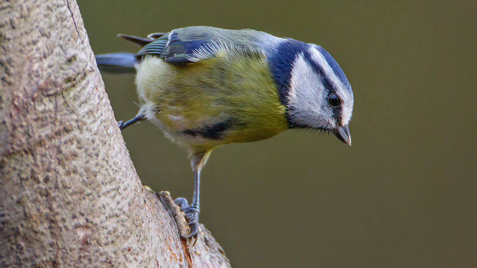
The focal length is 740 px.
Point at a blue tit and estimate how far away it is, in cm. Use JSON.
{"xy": [232, 90], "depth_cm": 26.0}
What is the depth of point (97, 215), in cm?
18.9
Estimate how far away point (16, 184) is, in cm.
17.8
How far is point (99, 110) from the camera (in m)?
0.189
